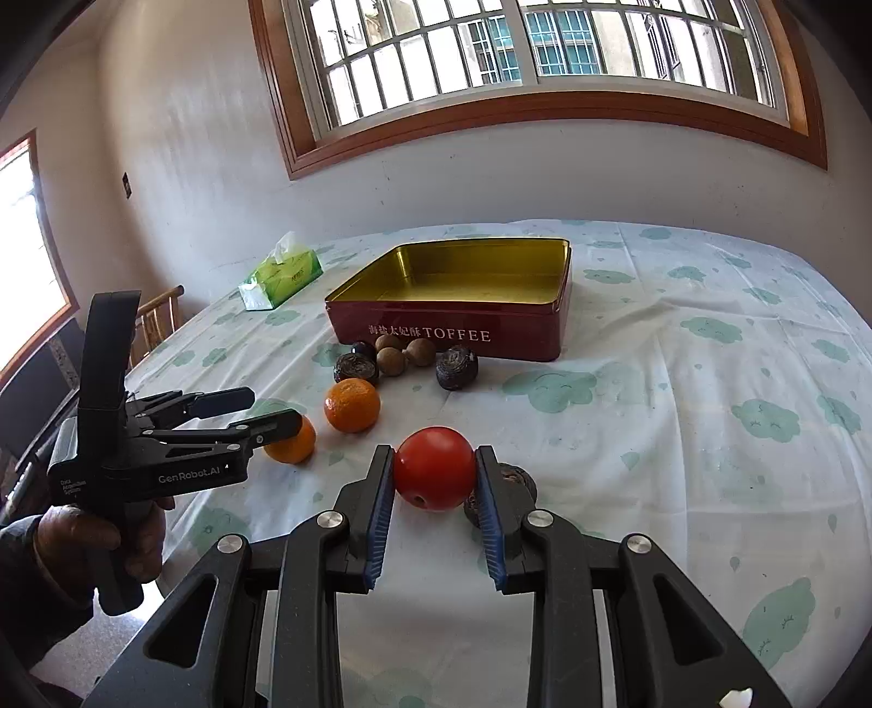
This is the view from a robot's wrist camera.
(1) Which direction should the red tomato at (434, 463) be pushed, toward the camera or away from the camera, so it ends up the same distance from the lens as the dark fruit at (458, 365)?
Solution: away from the camera
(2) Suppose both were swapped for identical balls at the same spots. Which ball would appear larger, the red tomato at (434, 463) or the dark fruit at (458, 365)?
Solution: the red tomato
